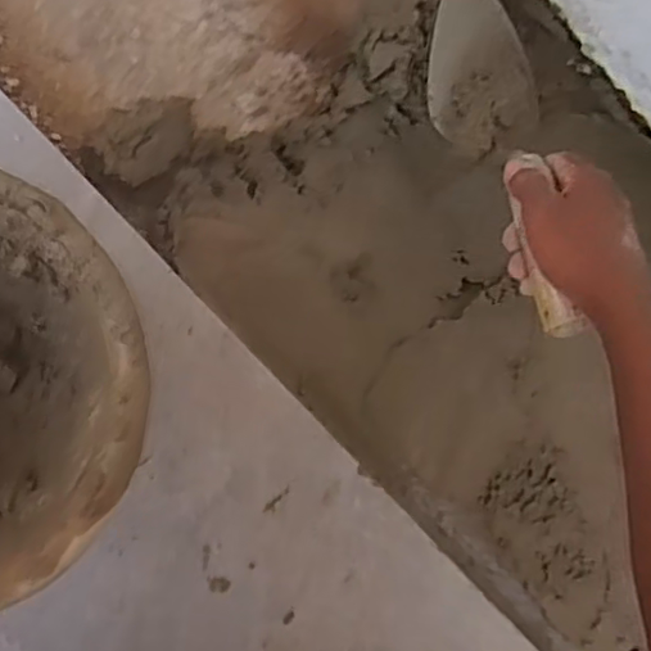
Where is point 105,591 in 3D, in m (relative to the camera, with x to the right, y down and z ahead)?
(-0.175, 0.212, 0.565)

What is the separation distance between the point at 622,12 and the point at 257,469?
43.6 cm

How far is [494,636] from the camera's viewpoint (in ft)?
2.084

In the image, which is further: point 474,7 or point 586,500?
point 586,500

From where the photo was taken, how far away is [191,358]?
58.4cm

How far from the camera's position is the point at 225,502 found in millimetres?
588

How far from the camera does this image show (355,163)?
61.8 centimetres

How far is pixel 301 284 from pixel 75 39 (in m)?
0.275

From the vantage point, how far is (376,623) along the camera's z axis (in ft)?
2.031

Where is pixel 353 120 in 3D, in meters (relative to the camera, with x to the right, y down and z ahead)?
(0.021, -0.166, 0.616)

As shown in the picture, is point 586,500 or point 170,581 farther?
point 586,500

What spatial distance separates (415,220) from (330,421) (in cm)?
18.3

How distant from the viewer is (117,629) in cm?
56.7

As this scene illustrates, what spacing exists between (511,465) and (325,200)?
279 millimetres

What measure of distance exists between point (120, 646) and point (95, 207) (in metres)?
0.349

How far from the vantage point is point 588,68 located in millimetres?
652

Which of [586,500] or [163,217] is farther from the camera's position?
[586,500]

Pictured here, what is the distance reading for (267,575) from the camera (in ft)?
1.962

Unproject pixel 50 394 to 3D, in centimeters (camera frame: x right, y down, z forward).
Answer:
(-19.4, 4.9, 50.2)

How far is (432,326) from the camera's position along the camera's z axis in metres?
0.637

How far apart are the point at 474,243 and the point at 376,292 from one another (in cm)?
9.6
